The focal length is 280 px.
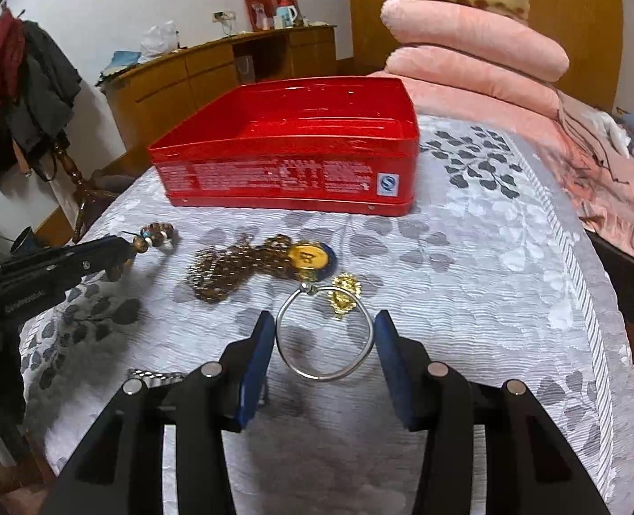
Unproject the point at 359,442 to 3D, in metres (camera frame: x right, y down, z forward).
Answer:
(0.020, 0.090, 0.110)

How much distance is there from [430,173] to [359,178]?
0.106m

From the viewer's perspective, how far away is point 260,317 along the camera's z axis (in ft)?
0.376

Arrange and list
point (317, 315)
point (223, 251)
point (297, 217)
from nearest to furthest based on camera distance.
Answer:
1. point (317, 315)
2. point (223, 251)
3. point (297, 217)

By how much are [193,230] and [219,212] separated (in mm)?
31

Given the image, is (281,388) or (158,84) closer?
(281,388)

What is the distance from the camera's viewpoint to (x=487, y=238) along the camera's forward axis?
0.188 metres

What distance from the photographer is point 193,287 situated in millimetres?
181

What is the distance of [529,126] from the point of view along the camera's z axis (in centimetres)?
52.2

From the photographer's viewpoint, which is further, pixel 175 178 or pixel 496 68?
pixel 496 68

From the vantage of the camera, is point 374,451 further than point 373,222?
No

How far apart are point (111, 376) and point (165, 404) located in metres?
0.124

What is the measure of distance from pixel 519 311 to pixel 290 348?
0.488 feet

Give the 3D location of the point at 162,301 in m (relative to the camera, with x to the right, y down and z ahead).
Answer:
(-0.113, 0.033, 0.177)

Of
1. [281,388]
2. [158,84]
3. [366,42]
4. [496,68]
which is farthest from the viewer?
[366,42]

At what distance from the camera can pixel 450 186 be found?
0.779 ft

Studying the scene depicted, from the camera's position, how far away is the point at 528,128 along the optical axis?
1.705 ft

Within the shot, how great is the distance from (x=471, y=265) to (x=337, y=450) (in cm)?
14.8

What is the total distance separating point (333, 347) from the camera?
5.80 inches

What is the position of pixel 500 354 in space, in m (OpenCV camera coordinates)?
(0.107, 0.058, 0.128)

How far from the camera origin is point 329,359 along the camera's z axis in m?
0.143

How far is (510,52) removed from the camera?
487 millimetres

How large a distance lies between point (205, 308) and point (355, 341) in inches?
3.90
